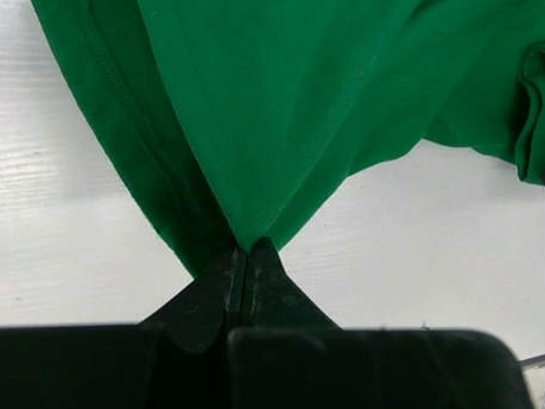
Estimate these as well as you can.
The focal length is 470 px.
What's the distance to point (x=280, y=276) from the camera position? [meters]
0.104 meters
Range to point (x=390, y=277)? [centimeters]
36.7 centimeters
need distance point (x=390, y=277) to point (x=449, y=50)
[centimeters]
17.4 centimeters
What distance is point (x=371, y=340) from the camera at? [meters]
0.034 meters
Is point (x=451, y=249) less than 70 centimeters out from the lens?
yes
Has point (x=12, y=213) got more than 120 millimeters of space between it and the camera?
yes
